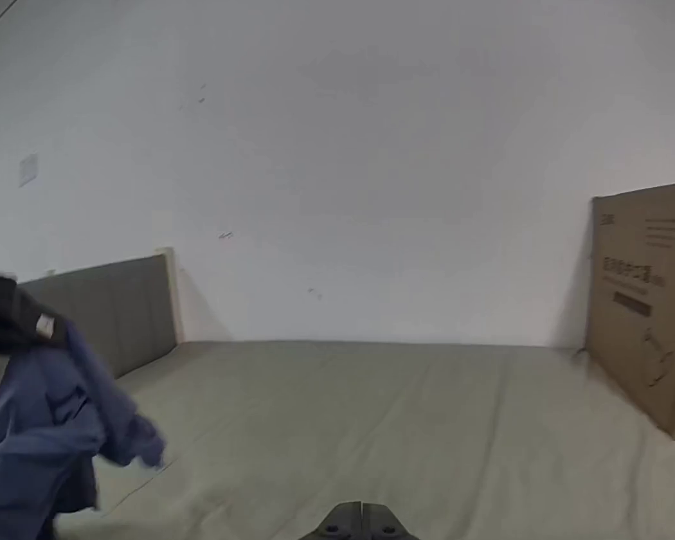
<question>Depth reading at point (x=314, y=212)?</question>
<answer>About 1.226 m.</answer>
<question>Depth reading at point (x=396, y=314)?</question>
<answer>About 1.184 m.</answer>
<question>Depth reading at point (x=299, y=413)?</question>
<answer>About 0.696 m.</answer>
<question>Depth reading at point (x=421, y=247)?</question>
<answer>About 1.148 m.</answer>
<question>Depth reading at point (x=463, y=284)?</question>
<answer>About 1.122 m.</answer>
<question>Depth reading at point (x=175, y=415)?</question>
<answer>About 0.710 m.</answer>
